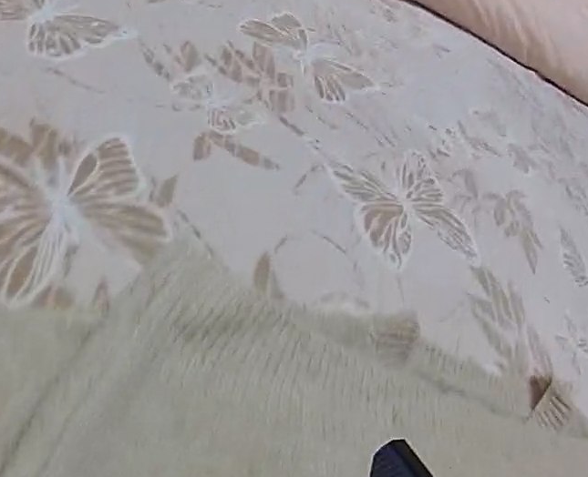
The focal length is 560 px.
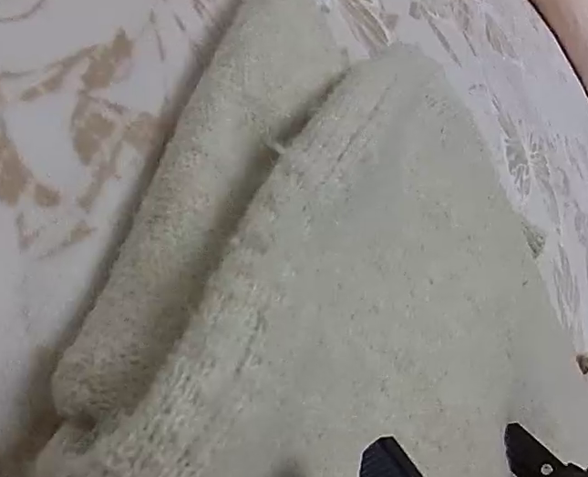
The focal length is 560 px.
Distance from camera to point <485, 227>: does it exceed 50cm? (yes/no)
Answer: no
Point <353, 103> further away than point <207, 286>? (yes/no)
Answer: yes
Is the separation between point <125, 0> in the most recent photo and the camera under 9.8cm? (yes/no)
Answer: no
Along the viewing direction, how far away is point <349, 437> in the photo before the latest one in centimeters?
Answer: 26.8cm.
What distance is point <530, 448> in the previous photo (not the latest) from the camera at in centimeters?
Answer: That's 33.2cm.
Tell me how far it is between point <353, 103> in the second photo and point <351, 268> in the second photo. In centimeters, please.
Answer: My estimate is 5.6cm.
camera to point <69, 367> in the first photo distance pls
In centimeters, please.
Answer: 22.0cm, roughly.
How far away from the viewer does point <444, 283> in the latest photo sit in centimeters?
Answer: About 21.3cm from the camera.
